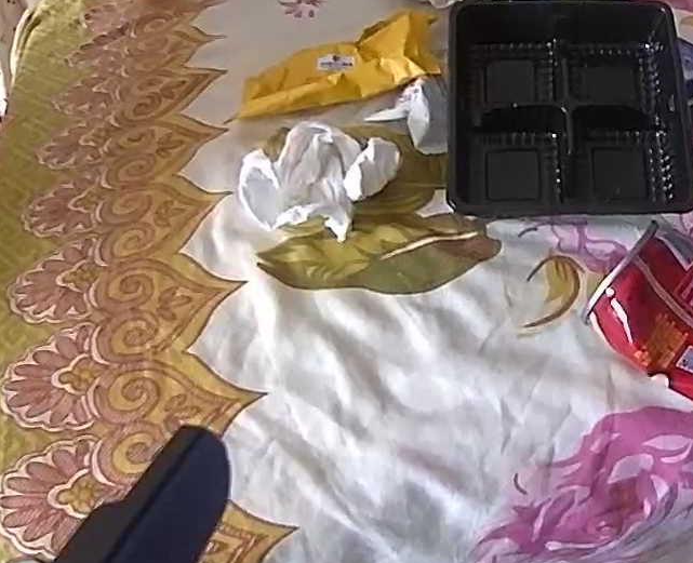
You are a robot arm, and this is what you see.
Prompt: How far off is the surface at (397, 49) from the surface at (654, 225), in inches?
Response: 7.6 inches

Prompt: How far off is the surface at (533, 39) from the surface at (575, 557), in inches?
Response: 10.1 inches

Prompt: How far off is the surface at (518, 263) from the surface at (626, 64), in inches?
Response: 5.0 inches

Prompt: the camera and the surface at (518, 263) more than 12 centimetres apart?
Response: yes

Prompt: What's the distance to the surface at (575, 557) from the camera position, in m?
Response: 0.256 metres

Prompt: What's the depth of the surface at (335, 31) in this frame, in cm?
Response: 43.8 centimetres

